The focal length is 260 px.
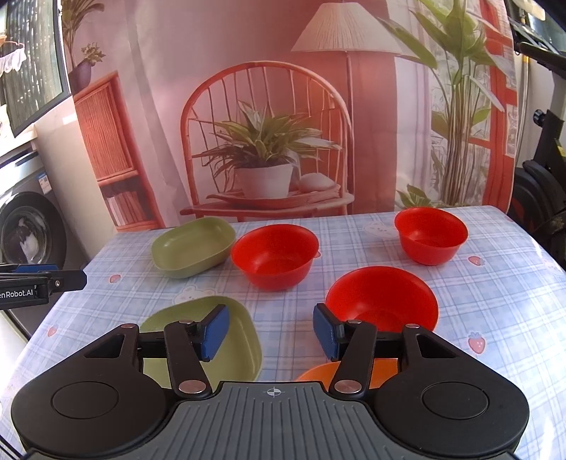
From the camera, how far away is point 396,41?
0.391 metres

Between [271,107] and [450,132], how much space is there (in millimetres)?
437

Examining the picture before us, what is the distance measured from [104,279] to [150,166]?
33.9 cm

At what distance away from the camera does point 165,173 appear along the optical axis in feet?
2.102

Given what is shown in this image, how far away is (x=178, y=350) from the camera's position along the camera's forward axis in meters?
0.072

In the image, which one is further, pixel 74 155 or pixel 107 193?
pixel 74 155

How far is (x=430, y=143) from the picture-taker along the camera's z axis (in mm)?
520

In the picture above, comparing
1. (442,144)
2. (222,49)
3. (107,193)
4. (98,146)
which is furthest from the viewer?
(107,193)

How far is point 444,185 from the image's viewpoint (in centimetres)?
57.5

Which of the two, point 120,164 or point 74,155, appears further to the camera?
point 74,155

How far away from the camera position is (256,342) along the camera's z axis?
248 mm

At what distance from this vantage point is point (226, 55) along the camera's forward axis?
1.496 ft

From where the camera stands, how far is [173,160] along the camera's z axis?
0.619 m

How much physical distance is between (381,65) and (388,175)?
0.269 meters

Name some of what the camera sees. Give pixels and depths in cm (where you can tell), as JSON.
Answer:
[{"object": "green dish", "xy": [193, 246], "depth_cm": 46.5}, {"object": "washing machine", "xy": [32, 234]}, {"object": "orange dish", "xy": [320, 372], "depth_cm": 21.2}, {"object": "green plate", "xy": [241, 340], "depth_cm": 26.9}, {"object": "red bowls", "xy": [275, 256], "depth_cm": 39.4}]

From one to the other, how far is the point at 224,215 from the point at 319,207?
0.254 m

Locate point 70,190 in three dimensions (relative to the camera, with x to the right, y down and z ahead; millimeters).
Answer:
(-1034, -291, 1060)

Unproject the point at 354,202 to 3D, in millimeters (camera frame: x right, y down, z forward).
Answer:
(217, -113, 650)
